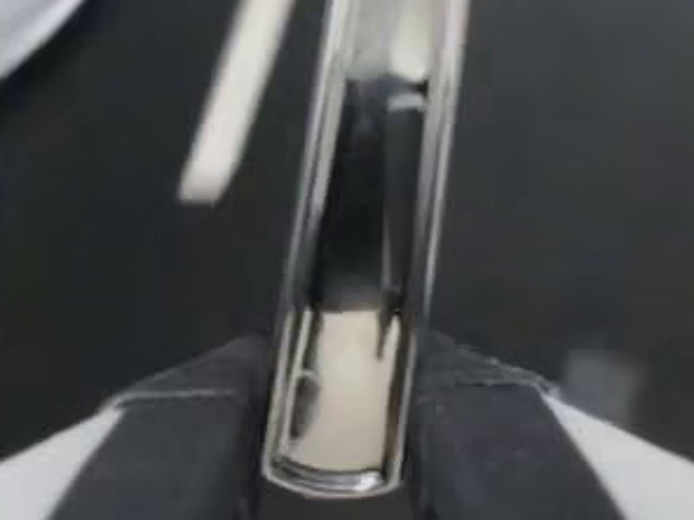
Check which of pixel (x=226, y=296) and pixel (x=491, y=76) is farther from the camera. Pixel (x=491, y=76).
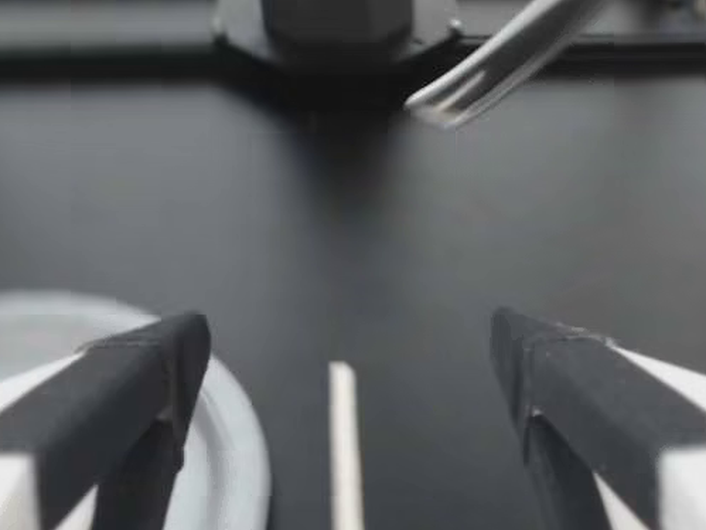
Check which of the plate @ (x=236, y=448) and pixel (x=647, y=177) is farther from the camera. Pixel (x=647, y=177).
